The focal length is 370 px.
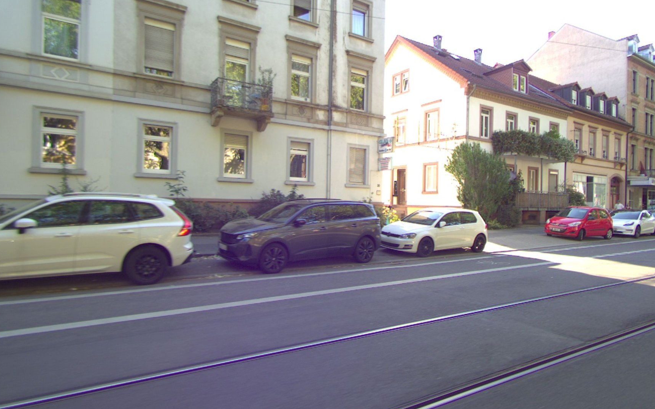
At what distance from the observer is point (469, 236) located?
1292 centimetres

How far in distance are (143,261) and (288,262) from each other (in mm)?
3479

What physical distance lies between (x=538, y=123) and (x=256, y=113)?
70.7 ft

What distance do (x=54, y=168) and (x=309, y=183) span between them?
933 centimetres

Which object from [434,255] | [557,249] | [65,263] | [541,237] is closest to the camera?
[65,263]

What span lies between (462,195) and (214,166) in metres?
14.6

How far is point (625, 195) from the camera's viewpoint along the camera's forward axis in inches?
1415

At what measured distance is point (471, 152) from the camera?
20961 mm

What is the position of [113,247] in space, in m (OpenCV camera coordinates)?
(-3.95, 0.76, 6.88)

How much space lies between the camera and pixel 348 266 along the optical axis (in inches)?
364

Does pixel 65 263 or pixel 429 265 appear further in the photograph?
pixel 429 265

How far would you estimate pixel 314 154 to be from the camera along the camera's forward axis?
55.6 ft

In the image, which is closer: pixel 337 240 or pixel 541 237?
pixel 337 240

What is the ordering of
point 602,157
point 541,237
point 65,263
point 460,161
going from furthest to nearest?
point 602,157
point 460,161
point 541,237
point 65,263

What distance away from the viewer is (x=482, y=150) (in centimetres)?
2101

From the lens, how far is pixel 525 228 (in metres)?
20.0

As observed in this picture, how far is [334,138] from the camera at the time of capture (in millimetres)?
17333

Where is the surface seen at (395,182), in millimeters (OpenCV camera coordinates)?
(5066, -1583, 27956)

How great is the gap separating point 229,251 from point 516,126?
20.3 meters

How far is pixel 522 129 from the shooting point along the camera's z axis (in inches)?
895

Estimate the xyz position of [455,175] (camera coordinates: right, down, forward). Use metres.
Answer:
(7.67, -1.68, 22.50)

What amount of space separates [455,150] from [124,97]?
1728 cm

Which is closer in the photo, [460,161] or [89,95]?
[89,95]
